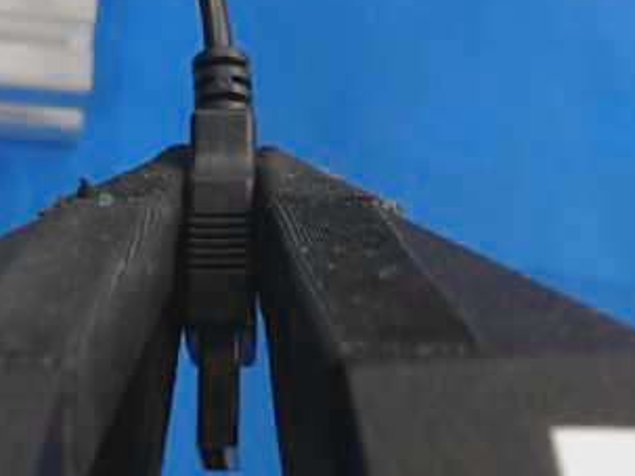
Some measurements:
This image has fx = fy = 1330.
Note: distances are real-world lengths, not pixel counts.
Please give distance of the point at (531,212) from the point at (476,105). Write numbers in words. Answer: Three centimetres.
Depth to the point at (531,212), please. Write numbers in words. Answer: Thirty-five centimetres.
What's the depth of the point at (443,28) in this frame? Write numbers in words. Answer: Thirty-seven centimetres.
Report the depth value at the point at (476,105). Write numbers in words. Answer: Thirty-six centimetres.
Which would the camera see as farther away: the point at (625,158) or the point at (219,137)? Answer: The point at (625,158).
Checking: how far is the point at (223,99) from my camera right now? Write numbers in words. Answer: Sixteen centimetres.
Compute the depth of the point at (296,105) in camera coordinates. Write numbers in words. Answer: Thirty-five centimetres.
